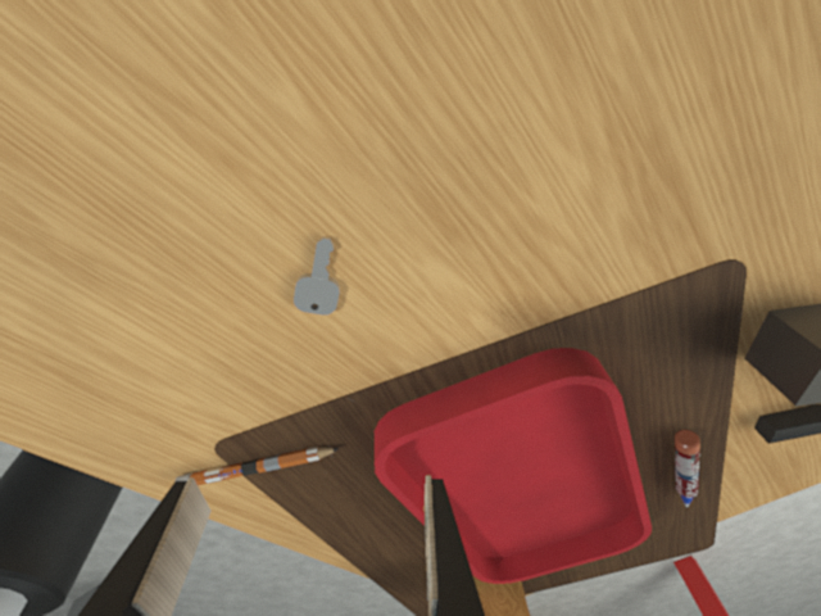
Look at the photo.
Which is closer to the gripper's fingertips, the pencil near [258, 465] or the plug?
pencil
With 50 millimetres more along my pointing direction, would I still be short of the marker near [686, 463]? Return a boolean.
True
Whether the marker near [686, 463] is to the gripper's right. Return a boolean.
True
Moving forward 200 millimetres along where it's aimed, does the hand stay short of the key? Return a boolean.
False
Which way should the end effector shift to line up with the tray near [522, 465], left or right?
right
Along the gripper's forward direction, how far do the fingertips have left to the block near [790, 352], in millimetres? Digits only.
98
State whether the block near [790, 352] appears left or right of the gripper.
right
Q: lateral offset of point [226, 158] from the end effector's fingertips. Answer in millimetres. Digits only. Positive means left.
43
